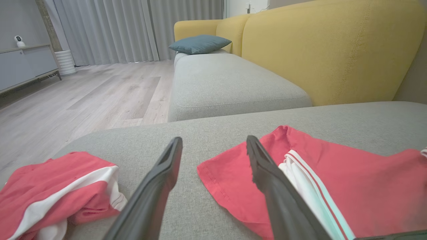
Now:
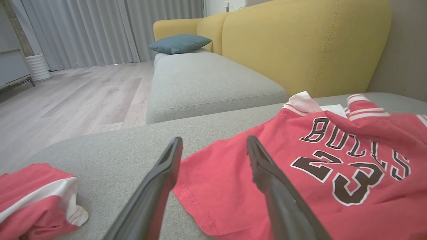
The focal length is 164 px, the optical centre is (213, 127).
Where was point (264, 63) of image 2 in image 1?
[285, 66]
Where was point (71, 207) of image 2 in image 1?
[114, 193]
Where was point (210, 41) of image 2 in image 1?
[230, 42]
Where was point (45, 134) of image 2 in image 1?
[70, 125]
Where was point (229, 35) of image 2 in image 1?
[250, 37]
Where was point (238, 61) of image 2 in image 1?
[257, 63]
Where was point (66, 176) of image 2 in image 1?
[109, 164]
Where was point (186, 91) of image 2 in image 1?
[208, 91]
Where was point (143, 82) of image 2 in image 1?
[162, 81]
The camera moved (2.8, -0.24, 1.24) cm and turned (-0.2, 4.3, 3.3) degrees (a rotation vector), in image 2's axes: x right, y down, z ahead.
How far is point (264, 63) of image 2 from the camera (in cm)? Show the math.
In image 1: (285, 66)
Lens distortion: small
Corrected for the turn = (285, 66) rotated by (0.2, -4.3, -3.3) degrees = (267, 64)
Disparity in x = 267 - 264 = 3 px, too small to triangulate
Estimated depth: about 85.8 cm
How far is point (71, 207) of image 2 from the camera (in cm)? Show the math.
In image 1: (114, 193)
Lens distortion: too large to triangulate
Estimated depth: about 17.2 cm
